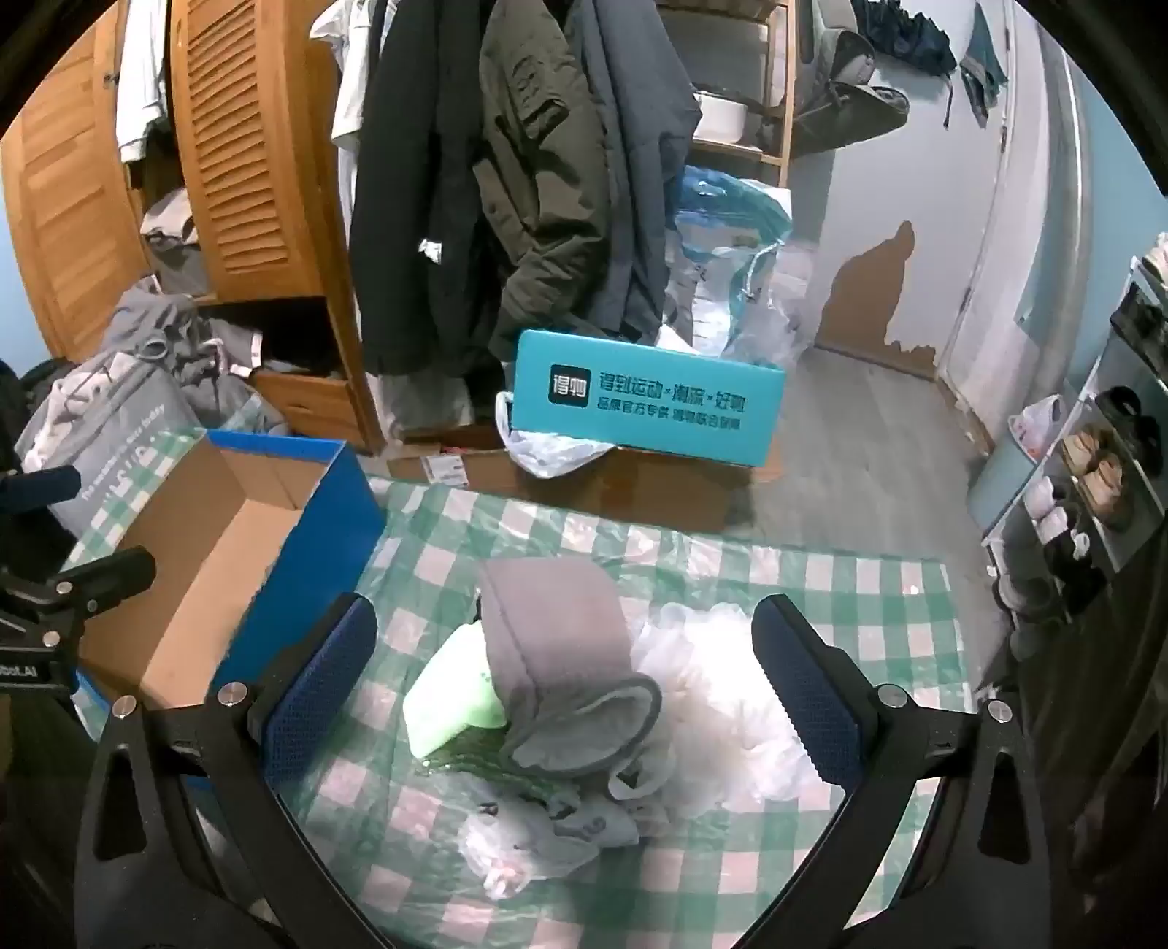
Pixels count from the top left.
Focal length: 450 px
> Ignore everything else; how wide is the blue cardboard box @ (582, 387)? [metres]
0.129
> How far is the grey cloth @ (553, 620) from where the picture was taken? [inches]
10.6
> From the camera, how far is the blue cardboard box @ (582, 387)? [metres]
0.560
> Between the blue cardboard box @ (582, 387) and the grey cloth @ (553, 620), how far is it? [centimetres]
35.3
